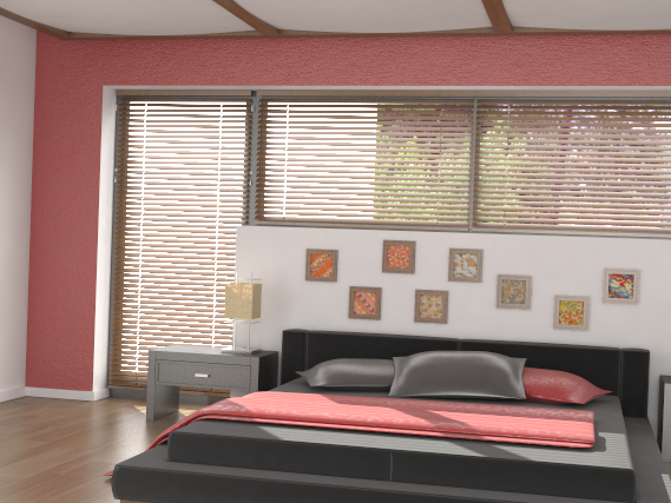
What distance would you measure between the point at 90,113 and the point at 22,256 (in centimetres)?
105

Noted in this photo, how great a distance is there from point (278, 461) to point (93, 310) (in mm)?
3163

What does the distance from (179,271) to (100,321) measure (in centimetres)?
63

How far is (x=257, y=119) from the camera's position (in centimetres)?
692

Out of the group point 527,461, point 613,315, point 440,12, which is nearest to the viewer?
point 527,461

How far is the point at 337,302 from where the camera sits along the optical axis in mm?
6472

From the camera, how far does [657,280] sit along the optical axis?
6027mm

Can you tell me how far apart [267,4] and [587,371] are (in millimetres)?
2708

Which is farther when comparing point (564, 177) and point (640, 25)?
point (564, 177)

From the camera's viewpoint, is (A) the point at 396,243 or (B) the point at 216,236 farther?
(B) the point at 216,236

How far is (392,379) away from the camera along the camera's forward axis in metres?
5.67

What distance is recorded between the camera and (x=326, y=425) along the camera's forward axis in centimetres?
443

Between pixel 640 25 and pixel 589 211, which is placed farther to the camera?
pixel 589 211

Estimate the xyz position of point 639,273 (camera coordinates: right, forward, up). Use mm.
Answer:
(1762, 6048, -130)

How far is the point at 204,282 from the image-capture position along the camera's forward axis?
6993mm

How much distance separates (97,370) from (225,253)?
118 cm

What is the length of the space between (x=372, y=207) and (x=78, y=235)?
198 centimetres

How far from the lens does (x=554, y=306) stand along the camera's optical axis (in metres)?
6.15

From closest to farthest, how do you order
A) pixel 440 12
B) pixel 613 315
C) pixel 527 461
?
pixel 527 461 < pixel 440 12 < pixel 613 315

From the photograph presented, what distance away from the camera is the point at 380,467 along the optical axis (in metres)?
4.06

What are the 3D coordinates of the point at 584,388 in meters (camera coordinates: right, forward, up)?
(1.31, 5.48, -0.72)

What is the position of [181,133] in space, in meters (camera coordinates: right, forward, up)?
(-1.04, 7.08, 0.80)

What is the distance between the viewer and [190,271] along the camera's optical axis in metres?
7.01
